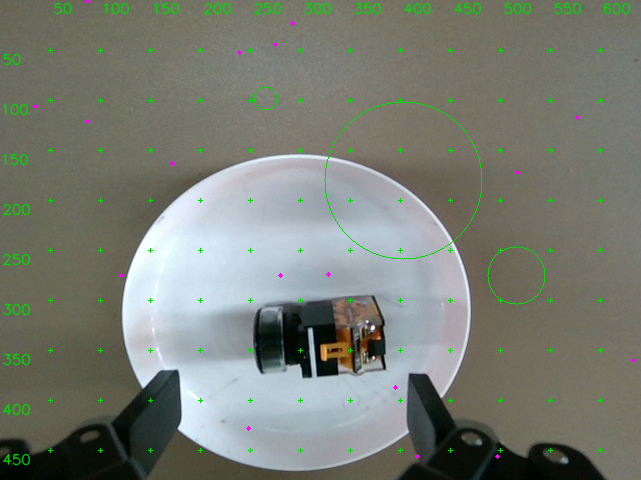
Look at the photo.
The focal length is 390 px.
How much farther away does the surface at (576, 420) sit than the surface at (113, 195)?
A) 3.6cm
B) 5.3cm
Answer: B
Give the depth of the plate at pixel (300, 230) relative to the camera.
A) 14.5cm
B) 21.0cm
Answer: B
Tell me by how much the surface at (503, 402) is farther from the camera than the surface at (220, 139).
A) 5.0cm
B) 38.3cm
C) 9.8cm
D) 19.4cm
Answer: A
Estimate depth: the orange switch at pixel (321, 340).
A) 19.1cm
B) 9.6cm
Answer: A
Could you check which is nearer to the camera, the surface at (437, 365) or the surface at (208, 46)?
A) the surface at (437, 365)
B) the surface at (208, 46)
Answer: B
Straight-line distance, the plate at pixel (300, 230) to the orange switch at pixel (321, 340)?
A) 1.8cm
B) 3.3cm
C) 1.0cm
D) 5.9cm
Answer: D
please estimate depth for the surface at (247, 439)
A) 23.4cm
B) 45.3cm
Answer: A
